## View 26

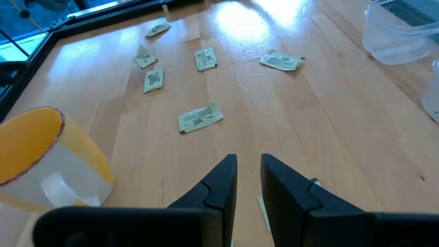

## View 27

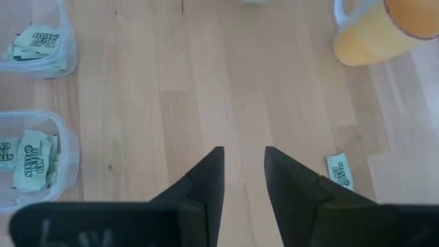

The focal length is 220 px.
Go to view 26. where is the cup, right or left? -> left
